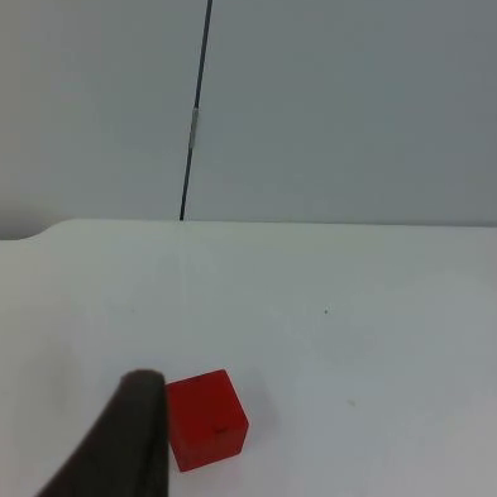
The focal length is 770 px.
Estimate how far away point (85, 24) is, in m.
0.589
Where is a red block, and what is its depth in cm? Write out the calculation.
Pixel: (206, 415)
Endpoints: (191, 378), (217, 460)
Span in pixels = sqrt((217 - 191)**2 + (460 - 378)**2) = 86 px
Physical span ~ 6.4 cm
Distance from the camera = focal length * physical span / span in pixels = 770 * 6.4 / 86 = 57.3 cm
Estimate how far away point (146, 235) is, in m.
0.750
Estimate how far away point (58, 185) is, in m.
0.718
